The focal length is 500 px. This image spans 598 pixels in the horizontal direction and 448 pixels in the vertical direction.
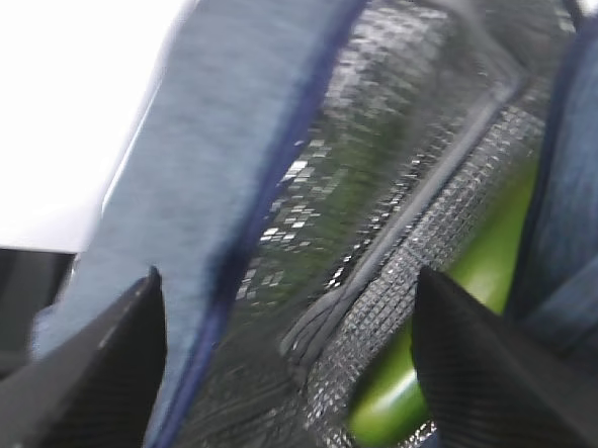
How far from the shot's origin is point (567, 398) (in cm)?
7.1

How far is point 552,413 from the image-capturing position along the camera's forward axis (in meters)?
0.068

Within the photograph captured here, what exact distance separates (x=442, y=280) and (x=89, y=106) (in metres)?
0.454

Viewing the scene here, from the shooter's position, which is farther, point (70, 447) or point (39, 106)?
point (39, 106)

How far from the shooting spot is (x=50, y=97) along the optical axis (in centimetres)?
46.4

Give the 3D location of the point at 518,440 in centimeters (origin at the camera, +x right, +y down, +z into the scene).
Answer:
(3.1, 3.1, 7.4)

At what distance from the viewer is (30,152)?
0.485m

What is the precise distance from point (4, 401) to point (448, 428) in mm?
80

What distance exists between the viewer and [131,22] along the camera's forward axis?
0.452 m

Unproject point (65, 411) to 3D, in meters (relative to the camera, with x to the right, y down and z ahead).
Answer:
(-0.032, 0.026, 0.070)

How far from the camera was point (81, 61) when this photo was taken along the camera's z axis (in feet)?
1.495

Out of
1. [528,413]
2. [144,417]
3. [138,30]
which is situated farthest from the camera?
[138,30]

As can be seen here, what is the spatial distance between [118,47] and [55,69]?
6.1cm

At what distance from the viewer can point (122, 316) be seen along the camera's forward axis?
0.312ft

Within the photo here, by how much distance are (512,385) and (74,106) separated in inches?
19.25

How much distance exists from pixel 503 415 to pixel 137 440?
7.1cm

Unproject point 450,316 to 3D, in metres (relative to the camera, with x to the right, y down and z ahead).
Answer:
(0.030, 0.018, 0.099)

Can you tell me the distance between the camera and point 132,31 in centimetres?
45.6

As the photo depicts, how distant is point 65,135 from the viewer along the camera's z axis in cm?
48.7

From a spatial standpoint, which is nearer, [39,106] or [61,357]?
[61,357]

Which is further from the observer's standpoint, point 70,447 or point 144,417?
point 144,417

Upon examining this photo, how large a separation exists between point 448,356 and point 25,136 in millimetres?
490

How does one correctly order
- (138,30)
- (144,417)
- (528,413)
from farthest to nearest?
(138,30) > (144,417) > (528,413)
